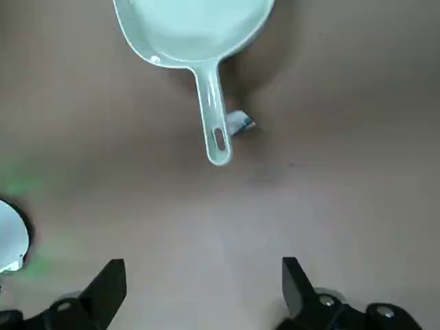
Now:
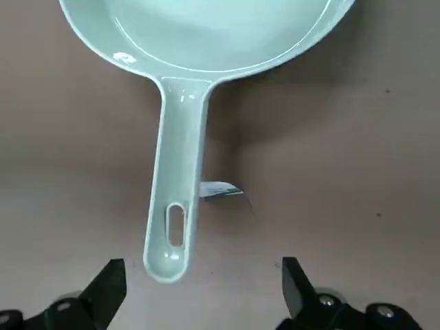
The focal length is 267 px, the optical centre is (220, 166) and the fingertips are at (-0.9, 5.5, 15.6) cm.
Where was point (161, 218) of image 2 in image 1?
[211, 137]
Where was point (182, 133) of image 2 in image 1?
[209, 91]
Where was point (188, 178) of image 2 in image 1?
[219, 112]
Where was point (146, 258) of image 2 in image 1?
[209, 157]
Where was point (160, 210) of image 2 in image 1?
[210, 133]
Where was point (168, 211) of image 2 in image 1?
[213, 132]
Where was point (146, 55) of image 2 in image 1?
[178, 60]
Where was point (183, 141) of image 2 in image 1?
[211, 95]
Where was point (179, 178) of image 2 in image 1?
[214, 113]
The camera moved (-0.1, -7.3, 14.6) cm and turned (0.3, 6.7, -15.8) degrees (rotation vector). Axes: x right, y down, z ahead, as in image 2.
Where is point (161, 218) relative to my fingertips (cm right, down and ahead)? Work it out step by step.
Match in image 1: (211, 137)
Lens distortion: small
Corrected for the turn = (211, 137) rotated by (-0.3, -6.7, 15.8) degrees = (188, 132)
Shift in y = 132 − 218 = -86 px
Pixels from centre = 132 − 166 = -34 px
Depth = (focal length × move down − pixels from centre × move ahead) / shift = (267 × (-7.3) − (-34) × 14.6) / (-86) = (-1949.1 − (-496.4)) / (-86) = -1452.7 / (-86) = 16.9 cm
Right of the camera = (x − centre x) × depth / focal length = (161 − 220) × 16.9 / 267 = -3.7 cm
Down from the camera = (y − centre y) × depth / focal length = (218 − 166) × 16.9 / 267 = 3.3 cm
From the fingertips = (right, down, depth) − fingertips = (-3.7, 3.3, 16.9) − (-0.9, 5.5, 15.6) = (-2.8, -2.2, 1.3) cm
Is that point where the fingertips would close? no
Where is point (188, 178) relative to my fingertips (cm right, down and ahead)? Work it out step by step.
Match in image 1: (219, 112)
Lens distortion: small
Corrected for the turn = (219, 112) rotated by (-0.3, -6.7, 15.8) degrees = (203, 111)
Shift in y = 111 − 178 = -67 px
Pixels from centre = 111 − 166 = -55 px
Depth = (focal length × move down − pixels from centre × move ahead) / shift = (267 × (-7.3) − (-55) × 14.6) / (-67) = (-1949.1 − (-803)) / (-67) = -1146.1 / (-67) = 17.1 cm
Right of the camera = (x − centre x) × depth / focal length = (188 − 220) × 17.1 / 267 = -2.0 cm
Down from the camera = (y − centre y) × depth / focal length = (178 − 166) × 17.1 / 267 = 0.8 cm
From the fingertips = (right, down, depth) − fingertips = (-2.0, 0.8, 17.1) − (-0.9, 5.5, 15.6) = (-1.1, -4.7, 1.5) cm
Is that point where the fingertips would close? no
